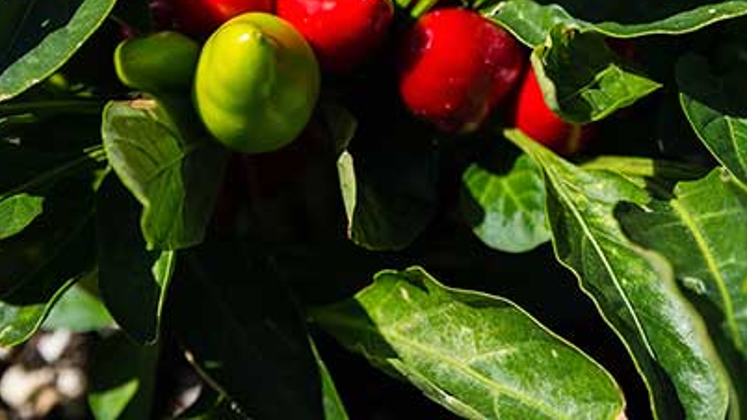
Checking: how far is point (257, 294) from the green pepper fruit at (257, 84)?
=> 62 millimetres
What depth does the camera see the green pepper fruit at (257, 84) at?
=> 326 millimetres
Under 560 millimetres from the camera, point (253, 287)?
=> yep
